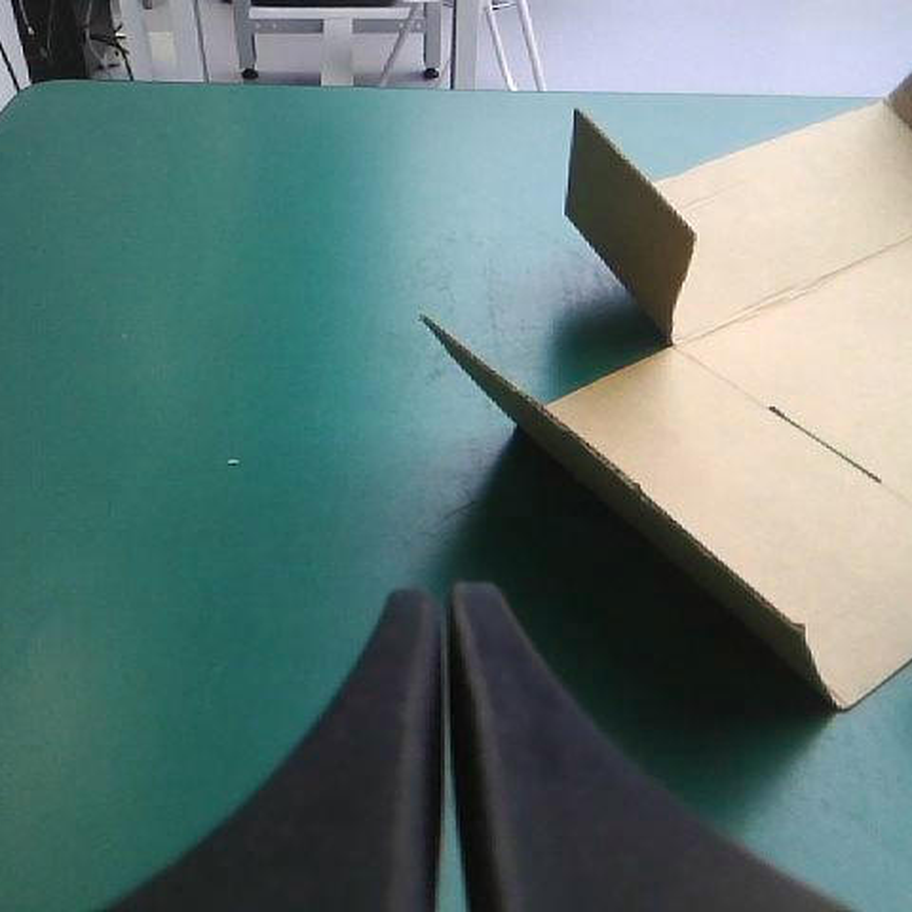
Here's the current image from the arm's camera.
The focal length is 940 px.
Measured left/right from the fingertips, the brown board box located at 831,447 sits 0.17 m right.
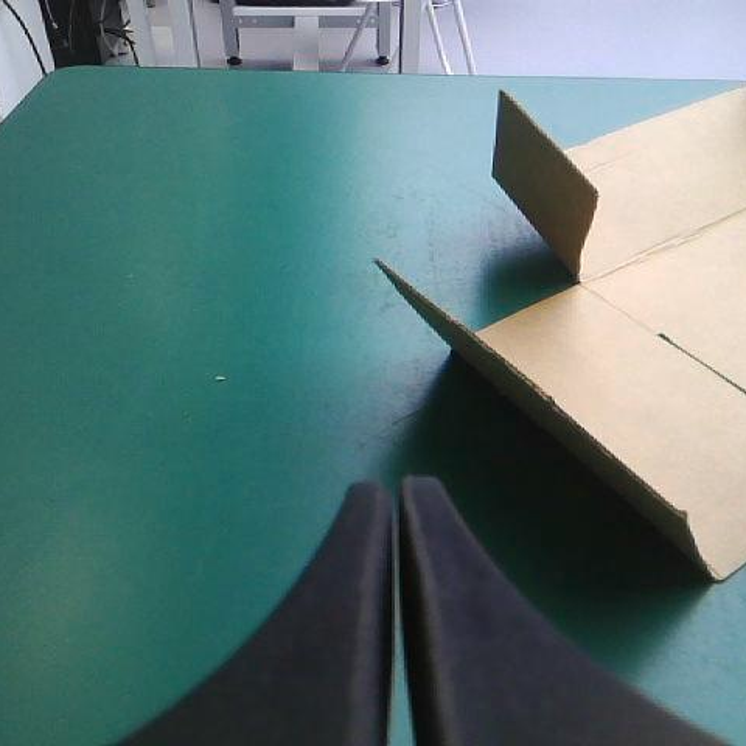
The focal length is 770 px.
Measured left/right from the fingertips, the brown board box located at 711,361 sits 0.18 m right.
